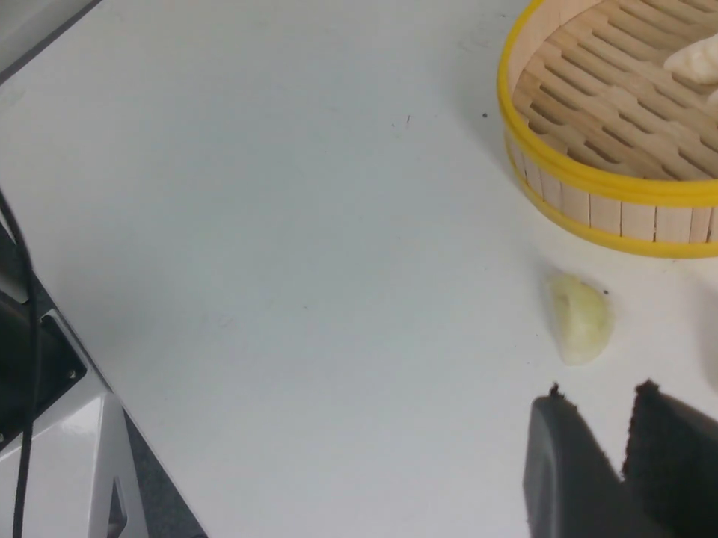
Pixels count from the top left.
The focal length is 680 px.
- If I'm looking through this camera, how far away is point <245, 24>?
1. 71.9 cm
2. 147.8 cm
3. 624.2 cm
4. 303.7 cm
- 1
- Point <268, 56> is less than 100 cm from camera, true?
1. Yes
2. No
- 1
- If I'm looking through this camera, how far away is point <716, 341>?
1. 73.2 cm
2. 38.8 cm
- 2
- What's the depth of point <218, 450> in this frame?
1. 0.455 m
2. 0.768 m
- 1
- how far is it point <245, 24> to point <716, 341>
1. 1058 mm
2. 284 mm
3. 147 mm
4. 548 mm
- 4
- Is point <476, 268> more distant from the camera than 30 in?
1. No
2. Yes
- 1
